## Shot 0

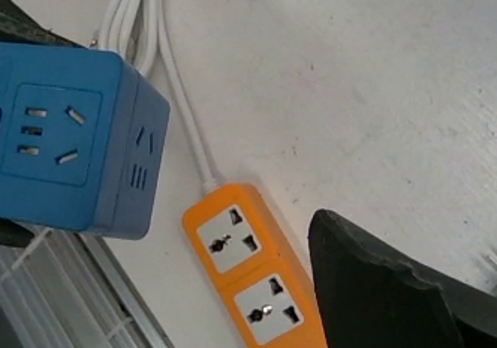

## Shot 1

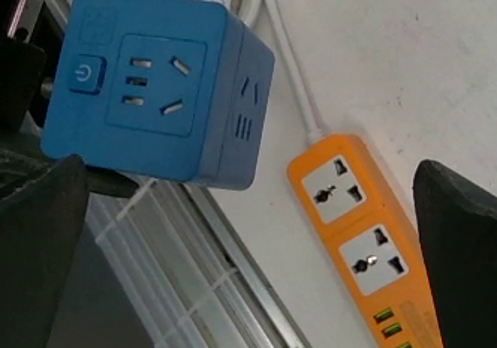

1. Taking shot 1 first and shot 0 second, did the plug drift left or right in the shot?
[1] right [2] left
2
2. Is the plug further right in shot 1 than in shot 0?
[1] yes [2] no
1
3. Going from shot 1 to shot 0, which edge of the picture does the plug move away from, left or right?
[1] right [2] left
1
